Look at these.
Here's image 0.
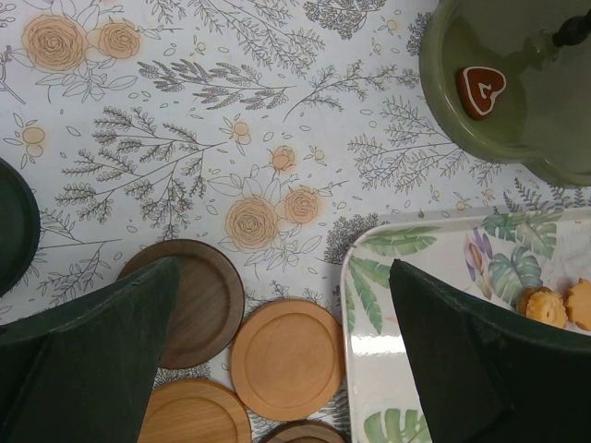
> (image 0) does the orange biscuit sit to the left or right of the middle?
right
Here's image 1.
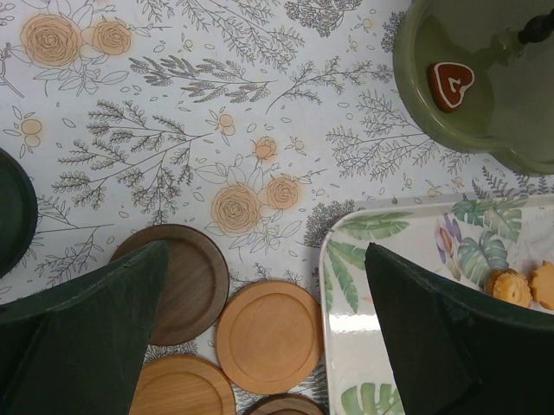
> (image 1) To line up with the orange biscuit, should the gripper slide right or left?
right
